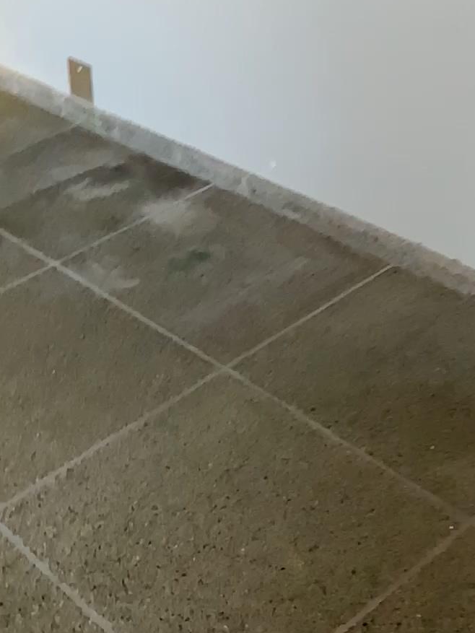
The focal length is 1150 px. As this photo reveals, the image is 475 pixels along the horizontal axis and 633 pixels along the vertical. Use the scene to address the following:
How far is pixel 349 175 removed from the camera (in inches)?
123

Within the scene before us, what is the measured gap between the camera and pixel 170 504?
242 centimetres

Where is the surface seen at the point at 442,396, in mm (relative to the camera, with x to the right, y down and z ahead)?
(453, 175, 2659)

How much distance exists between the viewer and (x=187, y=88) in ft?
11.3

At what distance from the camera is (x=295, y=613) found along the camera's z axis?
2.17m

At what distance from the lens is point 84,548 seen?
7.62 feet

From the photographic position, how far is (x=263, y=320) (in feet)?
9.62

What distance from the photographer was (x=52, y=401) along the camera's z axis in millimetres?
2711

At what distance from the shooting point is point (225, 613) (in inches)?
85.7

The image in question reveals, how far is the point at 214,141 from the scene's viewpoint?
346 centimetres

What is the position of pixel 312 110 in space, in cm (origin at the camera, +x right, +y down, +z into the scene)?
(20, -56, 311)

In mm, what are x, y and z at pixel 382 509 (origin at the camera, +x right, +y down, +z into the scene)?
(285, 382, 2383)
